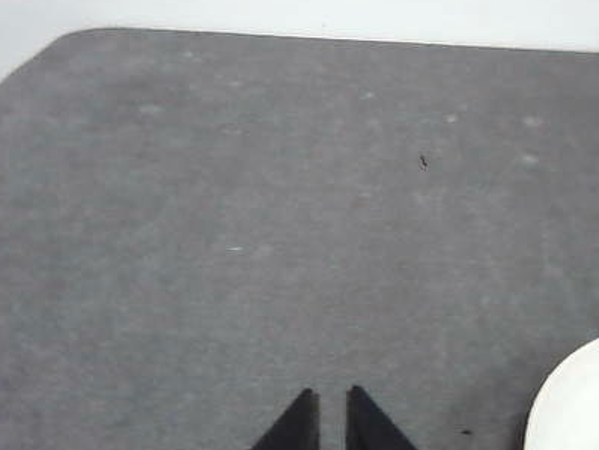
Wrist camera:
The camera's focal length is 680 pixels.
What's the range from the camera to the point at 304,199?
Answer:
~16.9 inches.
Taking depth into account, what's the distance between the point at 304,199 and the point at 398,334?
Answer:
~5.3 inches.
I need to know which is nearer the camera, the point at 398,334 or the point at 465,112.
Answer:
The point at 398,334.
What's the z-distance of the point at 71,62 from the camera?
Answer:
~25.0 inches.
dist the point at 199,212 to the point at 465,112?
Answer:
~10.1 inches.
